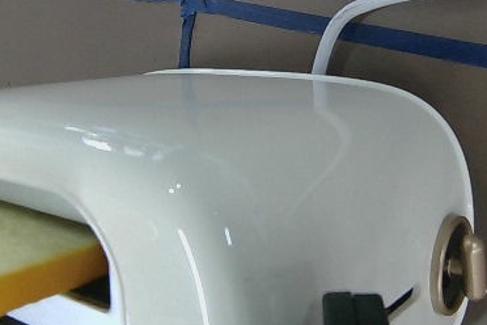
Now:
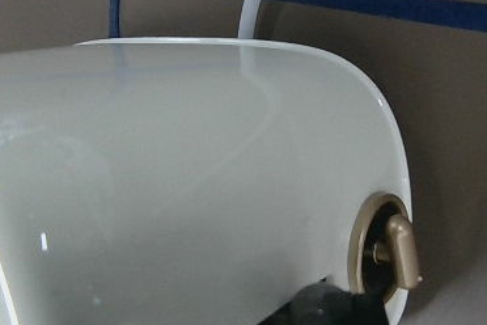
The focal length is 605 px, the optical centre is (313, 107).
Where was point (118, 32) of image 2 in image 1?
[188, 62]
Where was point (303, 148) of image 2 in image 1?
[399, 173]
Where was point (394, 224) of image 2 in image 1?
[469, 242]
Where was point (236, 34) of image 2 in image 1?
[309, 70]
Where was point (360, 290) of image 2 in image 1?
[440, 299]
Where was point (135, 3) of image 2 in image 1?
[205, 37]
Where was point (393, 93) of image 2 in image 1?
[455, 128]
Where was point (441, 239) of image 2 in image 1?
out of view
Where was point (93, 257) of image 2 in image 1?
[268, 253]
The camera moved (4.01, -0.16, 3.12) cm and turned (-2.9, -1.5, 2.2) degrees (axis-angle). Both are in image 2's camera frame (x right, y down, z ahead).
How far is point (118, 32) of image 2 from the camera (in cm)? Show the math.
In image 1: (188, 62)
Lens distortion: small
Without the rotation = (188, 62) rotated by (2.9, 1.5, -2.2) degrees = (202, 36)
Shift in x = 202 − 118 = 84 px
Pixels from centre = 202 − 313 = -111 px
Depth = (focal length × move right − pixels from centre × move ahead) ÷ shift = (605 × 4.01 − (-111) × 3.12) ÷ 84 = (2426.05 − (-346.32)) ÷ 84 = 2772.37 ÷ 84 = 33.0 cm
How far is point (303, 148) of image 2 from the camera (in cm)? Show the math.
In image 1: (399, 173)
Lens distortion: small
Without the rotation = (399, 173) rotated by (2.9, 1.5, -2.2) degrees = (417, 139)
Shift in x = 417 − 303 = 114 px
Pixels from centre = 417 − 313 = 104 px
Depth = (focal length × move right − pixels from centre × move ahead) ÷ shift = (605 × 4.01 − 104 × 3.12) ÷ 114 = (2426.05 − 324.48) ÷ 114 = 2101.57 ÷ 114 = 18.4 cm
